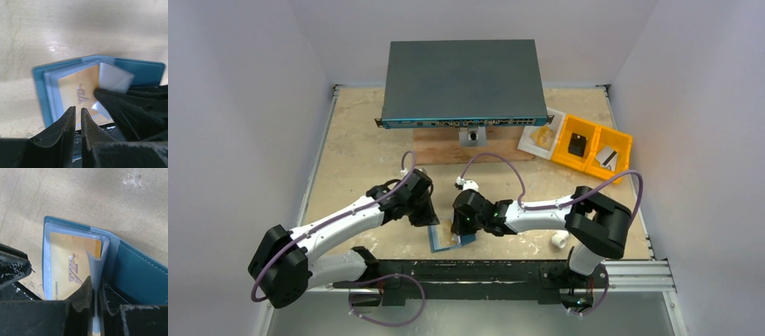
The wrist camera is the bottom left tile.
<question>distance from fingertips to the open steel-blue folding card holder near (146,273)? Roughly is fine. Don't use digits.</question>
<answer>five centimetres</answer>
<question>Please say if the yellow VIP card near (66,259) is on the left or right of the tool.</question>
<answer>left</answer>
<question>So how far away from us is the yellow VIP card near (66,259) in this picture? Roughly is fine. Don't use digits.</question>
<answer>sixteen centimetres</answer>
